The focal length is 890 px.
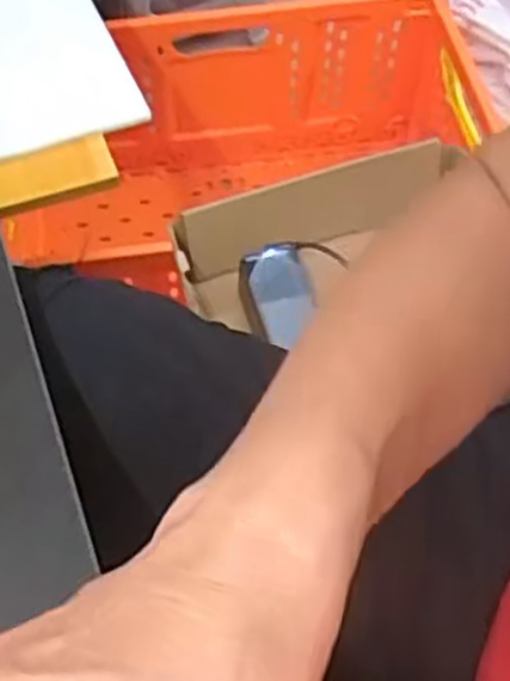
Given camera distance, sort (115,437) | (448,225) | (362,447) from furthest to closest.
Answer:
(115,437) → (448,225) → (362,447)

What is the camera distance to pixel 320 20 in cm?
122.9

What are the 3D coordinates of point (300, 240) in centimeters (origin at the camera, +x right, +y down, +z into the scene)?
(4.3, -9.6, 85.2)

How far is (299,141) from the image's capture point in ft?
4.675

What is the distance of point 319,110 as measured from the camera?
138.4 cm

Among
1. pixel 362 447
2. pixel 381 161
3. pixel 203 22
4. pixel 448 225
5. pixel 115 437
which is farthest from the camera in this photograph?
pixel 203 22

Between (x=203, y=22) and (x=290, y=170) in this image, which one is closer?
(x=203, y=22)

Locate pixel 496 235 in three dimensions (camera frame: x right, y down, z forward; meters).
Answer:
(0.082, -0.036, 0.309)

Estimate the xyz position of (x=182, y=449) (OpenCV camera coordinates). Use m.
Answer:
(-0.031, 0.046, 0.379)

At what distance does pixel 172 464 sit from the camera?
37.9cm

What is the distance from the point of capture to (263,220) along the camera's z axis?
83.5 cm

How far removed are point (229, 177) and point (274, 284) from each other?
0.678 meters

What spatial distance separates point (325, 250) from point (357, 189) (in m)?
0.065

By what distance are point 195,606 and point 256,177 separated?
1.306 metres

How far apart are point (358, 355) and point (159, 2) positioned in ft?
5.333

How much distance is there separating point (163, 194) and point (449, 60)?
470mm

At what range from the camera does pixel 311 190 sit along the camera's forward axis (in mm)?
827

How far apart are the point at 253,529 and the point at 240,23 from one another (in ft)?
3.711

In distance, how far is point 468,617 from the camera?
50.4 cm

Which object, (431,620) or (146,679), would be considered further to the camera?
(431,620)

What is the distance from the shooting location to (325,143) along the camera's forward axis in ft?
4.728

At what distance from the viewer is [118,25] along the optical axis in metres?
1.151
